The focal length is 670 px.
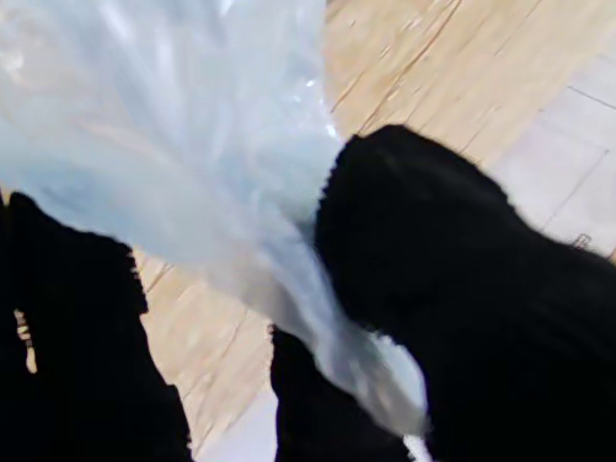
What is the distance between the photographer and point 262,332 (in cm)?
39.6

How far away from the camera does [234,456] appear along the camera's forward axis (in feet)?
1.46

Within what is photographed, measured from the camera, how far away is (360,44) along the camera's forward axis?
0.30 metres

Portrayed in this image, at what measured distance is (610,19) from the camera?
2.146 feet

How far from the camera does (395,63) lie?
0.34 metres

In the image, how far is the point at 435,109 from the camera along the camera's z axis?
16.48 inches
